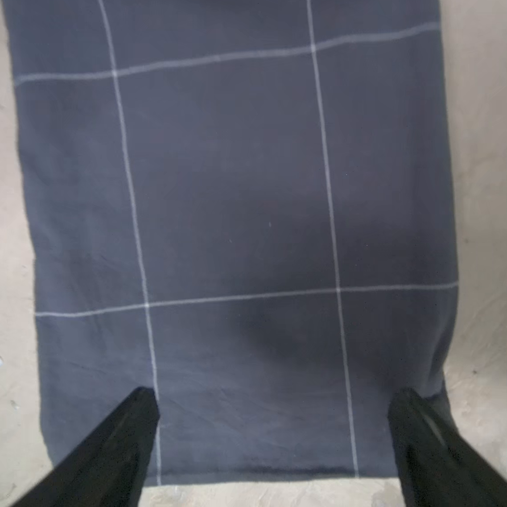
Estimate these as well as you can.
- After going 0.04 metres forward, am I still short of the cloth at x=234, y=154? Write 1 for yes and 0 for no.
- 1
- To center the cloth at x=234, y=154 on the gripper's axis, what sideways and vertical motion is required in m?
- 0.019 metres left, then 0.058 metres up
